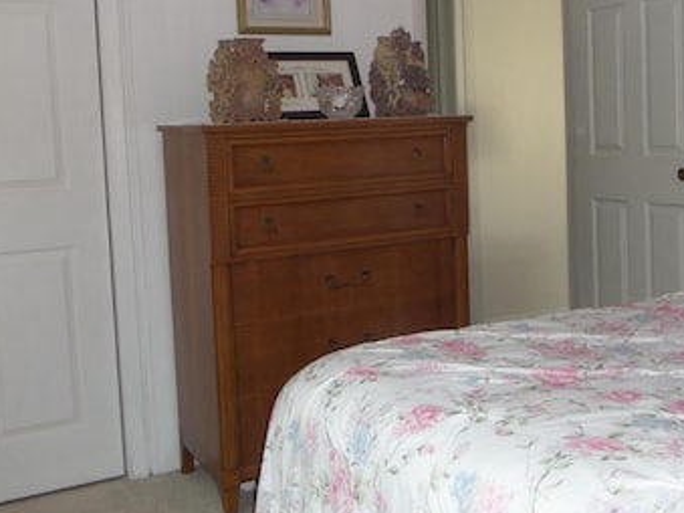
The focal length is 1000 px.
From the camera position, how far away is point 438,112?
17.1 feet

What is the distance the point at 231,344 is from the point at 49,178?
2.67ft

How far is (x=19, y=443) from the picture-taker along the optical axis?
3.28 m

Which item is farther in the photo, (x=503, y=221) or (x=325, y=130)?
(x=503, y=221)

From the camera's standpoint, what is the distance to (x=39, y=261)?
3247mm

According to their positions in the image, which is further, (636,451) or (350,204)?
(350,204)

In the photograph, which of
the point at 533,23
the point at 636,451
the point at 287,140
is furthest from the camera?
the point at 533,23

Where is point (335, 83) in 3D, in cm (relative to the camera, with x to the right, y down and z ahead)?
(-2, -59, 341)

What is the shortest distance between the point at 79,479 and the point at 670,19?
2536 mm

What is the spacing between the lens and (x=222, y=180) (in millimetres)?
2891

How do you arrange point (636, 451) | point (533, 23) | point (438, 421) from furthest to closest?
point (533, 23), point (438, 421), point (636, 451)

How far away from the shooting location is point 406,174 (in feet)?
10.4

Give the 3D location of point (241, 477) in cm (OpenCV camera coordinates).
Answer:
(-29, 64, 300)

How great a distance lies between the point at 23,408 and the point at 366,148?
1.35 metres

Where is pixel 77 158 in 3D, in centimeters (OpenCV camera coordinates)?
(-83, -31, 325)

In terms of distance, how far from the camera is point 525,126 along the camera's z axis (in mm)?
5218

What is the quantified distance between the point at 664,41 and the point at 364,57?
42.7 inches

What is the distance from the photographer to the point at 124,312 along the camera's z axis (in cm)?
334

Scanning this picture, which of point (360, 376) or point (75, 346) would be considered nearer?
point (360, 376)

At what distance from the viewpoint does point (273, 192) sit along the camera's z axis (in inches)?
117

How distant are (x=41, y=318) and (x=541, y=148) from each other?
2924mm

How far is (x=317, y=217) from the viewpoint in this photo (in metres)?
3.06

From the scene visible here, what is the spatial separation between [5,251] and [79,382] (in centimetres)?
48
